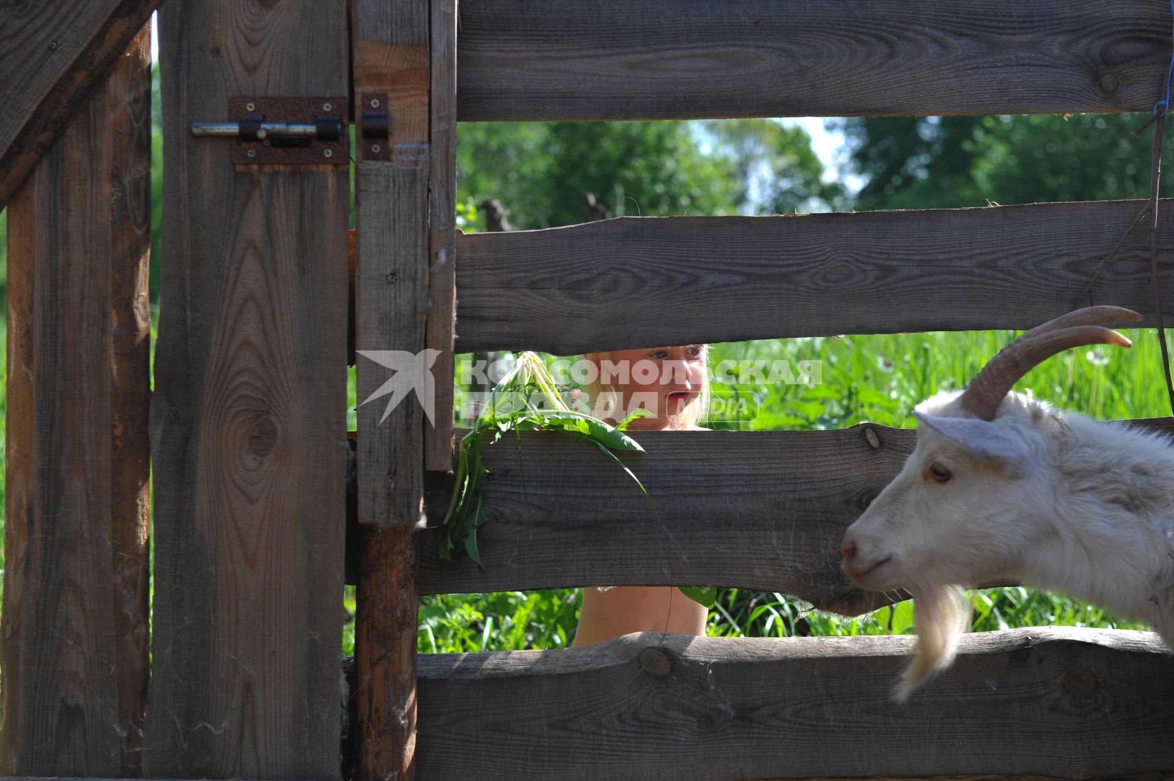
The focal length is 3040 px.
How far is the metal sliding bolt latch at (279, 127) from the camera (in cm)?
244.5
